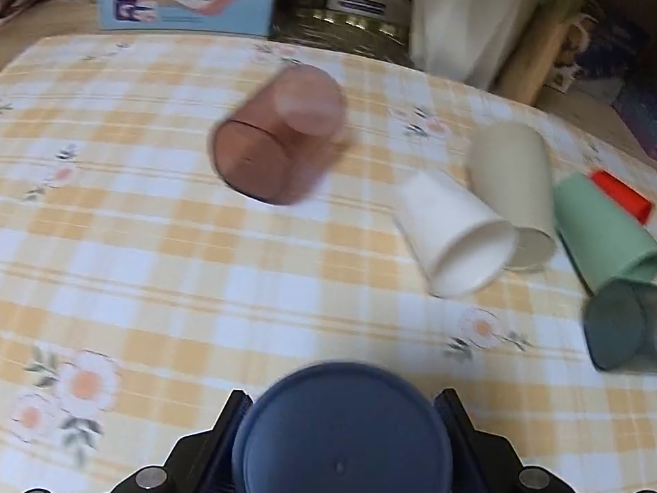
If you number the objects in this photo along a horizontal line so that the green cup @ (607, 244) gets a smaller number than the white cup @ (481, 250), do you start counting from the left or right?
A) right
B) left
A
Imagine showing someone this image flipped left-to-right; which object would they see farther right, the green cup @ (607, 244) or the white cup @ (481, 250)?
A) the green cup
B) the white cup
B
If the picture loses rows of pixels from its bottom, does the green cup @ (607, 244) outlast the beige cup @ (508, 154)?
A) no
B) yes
A
